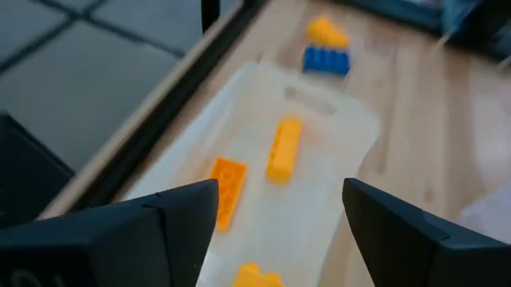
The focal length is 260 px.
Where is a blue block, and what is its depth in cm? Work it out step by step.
Position in the image: (327, 60)
Edges: (302, 58), (348, 63)
Span in pixels = √((348 − 302)² + (63 − 58)²) = 46 px
Physical span ≈ 6.6 cm
Distance = focal length × physical span / span in pixels = 260 × 6.6 / 46 = 37.3 cm
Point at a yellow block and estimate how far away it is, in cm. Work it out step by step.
Position in the image: (279, 168)
Edges: (276, 183), (292, 117)
Span in pixels = √((292 − 276)² + (183 − 117)²) = 68 px
Physical span ≈ 7.3 cm
Distance = focal length × physical span / span in pixels = 260 × 7.3 / 68 = 27.9 cm
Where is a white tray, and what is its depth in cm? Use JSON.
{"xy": [277, 237], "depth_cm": 24.1}
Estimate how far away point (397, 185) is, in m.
0.291
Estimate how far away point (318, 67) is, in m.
0.366
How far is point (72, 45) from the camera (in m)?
1.519
